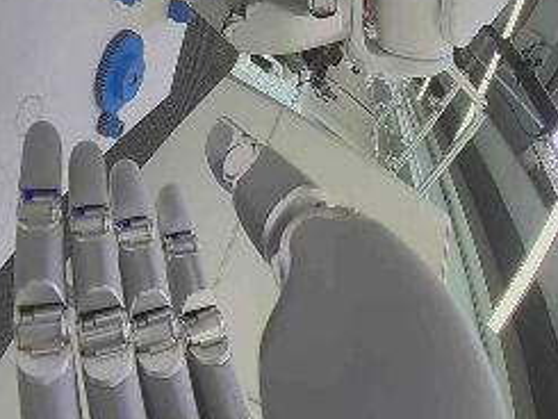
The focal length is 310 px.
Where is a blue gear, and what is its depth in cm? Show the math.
Location: (121, 74)
Edge pixels: (100, 132), (134, 32)
Size in pixels = sqrt((134 - 100)**2 + (132 - 32)**2) = 106 px
Physical size ~ 7.8 cm
Distance from the camera = focal length * physical size / size in pixels = 310 * 7.8 / 106 = 22.8 cm
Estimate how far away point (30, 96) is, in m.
0.153
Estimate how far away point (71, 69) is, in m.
0.182
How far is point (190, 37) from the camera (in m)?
0.388
